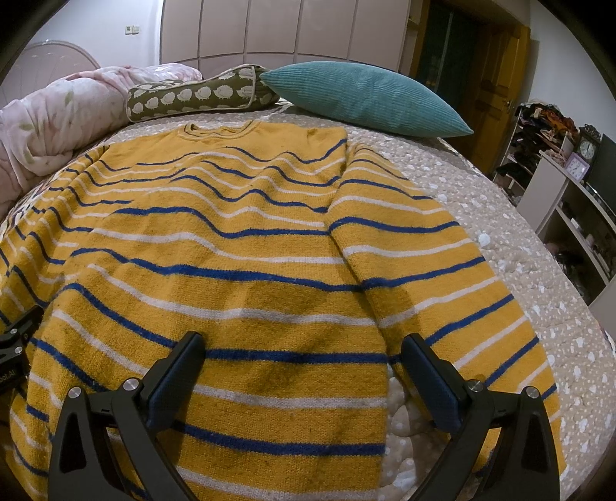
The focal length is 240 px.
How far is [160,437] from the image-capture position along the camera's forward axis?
0.07 meters

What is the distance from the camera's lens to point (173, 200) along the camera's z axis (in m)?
0.15

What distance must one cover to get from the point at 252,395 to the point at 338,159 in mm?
225

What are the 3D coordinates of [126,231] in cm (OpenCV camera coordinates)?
(-12.7, -2.4, 13.4)

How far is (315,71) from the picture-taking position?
0.34 m

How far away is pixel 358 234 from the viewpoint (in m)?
0.14

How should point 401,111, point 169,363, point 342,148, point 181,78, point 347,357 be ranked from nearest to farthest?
point 169,363, point 347,357, point 342,148, point 401,111, point 181,78

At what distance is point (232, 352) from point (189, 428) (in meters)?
0.04

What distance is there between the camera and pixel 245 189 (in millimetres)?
180

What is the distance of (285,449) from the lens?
0.07 meters

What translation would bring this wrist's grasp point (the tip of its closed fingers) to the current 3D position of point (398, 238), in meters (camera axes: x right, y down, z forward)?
(0.066, -0.055, 0.027)

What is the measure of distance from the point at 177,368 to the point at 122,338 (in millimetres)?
51

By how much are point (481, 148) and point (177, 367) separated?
2.85 m

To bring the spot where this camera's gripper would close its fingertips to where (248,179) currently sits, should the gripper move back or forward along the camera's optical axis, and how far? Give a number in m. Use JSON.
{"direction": "forward", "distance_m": 0.070}

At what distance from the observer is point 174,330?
0.10 meters

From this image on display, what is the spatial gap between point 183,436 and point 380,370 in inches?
3.74

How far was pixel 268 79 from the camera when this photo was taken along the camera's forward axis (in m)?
0.34

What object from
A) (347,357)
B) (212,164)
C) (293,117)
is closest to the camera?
(347,357)

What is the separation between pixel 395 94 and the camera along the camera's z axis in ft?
1.11

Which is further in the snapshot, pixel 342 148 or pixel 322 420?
pixel 342 148

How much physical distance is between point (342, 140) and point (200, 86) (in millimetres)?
394

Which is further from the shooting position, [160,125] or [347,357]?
[160,125]

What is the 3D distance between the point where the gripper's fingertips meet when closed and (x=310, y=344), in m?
0.03

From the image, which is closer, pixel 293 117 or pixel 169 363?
pixel 169 363

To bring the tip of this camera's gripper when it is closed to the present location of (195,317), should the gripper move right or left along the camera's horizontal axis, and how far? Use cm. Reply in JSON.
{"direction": "left", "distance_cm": 5.5}

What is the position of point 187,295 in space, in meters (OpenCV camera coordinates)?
(-0.061, 0.016, 0.113)

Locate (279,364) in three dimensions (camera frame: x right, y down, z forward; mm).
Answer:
(-11, 43, 96)
